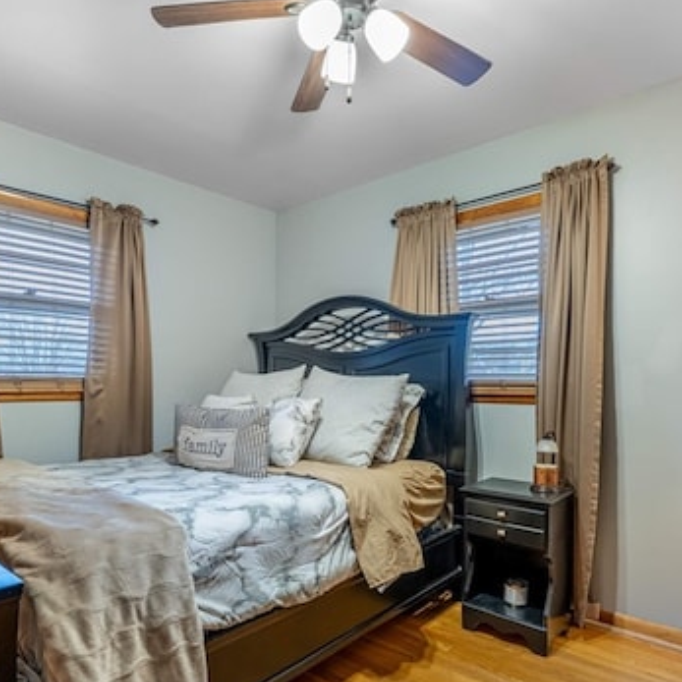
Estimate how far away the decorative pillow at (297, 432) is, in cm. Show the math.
Opposite edges: (292, 397), (292, 466)
Actual size ≈ 34.2 cm
Size in pixels = 466 − 397 = 69 px
Focal length ≈ 520 px
Depth = focal length × actual size / size in pixels = 520 × 34.2 / 69 = 257.7 cm
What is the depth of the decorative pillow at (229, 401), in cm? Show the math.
Opposite edges: (202, 401), (257, 403)
Actual size ≈ 31.2 cm
Size in pixels = √((257 − 202)² + (403 − 401)²) = 55 px
Depth = focal length × actual size / size in pixels = 520 × 31.2 / 55 = 295.0 cm
